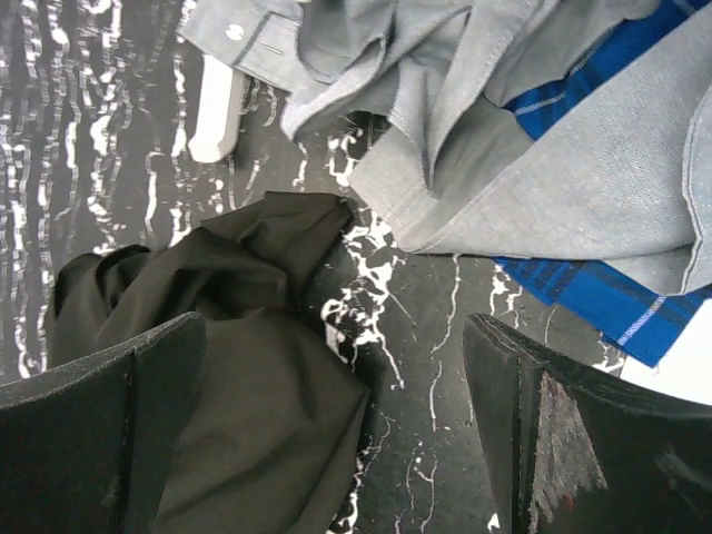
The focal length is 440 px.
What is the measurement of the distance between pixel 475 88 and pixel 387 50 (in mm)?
65

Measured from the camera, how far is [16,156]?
21.95 inches

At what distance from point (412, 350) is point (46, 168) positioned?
1.650 ft

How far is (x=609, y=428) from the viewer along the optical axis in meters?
0.065

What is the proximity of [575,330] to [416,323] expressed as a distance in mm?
108

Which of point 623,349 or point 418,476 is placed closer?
point 623,349

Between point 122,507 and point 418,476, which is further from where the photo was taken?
point 418,476

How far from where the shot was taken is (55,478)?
0.076 meters

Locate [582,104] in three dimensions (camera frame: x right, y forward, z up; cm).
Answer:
(11.3, 21.8, 8.4)

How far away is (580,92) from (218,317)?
25.8cm

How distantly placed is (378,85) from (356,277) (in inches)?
5.65

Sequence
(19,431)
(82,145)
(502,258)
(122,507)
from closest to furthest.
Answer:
(19,431) → (122,507) → (502,258) → (82,145)

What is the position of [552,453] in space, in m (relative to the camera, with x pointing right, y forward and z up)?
(0.037, 0.082, -0.034)

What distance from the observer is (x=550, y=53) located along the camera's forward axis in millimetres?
249

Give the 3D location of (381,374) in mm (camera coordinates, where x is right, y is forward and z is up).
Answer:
(19, 344, -81)

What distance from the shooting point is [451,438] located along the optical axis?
0.321 metres

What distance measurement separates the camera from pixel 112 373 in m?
0.092

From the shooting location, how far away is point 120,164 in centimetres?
46.9

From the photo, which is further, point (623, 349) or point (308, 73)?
point (308, 73)

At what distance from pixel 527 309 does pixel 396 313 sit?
95 millimetres

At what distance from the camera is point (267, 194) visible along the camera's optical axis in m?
0.370

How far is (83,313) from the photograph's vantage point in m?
0.362

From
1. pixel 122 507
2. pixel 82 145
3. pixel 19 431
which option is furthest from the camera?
pixel 82 145
